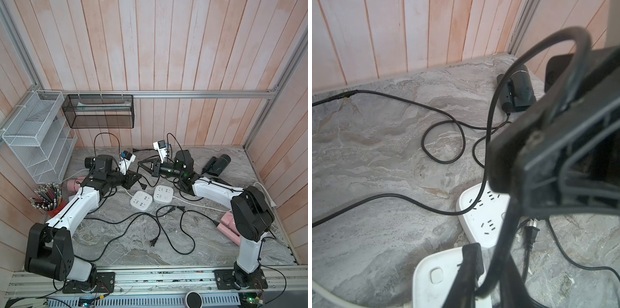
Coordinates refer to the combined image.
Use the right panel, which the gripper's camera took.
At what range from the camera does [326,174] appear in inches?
11.56

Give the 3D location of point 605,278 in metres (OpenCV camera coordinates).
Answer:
(0.275, 0.230, 0.302)

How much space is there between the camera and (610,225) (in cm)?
37.1

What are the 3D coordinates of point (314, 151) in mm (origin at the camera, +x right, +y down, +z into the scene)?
(-238, -4, 308)

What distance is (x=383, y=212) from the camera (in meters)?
0.282

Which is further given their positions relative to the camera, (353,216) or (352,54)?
(352,54)

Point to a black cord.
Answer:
(576, 53)

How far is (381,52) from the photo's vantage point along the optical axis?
1.364ft

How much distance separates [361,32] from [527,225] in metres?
0.477

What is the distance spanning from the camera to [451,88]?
48.1 centimetres

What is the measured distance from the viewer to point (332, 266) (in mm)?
236

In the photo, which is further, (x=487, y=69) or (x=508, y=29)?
(x=508, y=29)

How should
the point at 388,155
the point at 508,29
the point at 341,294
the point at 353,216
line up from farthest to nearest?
1. the point at 508,29
2. the point at 388,155
3. the point at 353,216
4. the point at 341,294

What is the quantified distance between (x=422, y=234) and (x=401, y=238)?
0.029 meters

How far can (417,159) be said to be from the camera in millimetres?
342

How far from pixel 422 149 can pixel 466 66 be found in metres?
0.335

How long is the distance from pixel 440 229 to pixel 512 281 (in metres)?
0.237

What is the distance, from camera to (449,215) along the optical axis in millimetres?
292
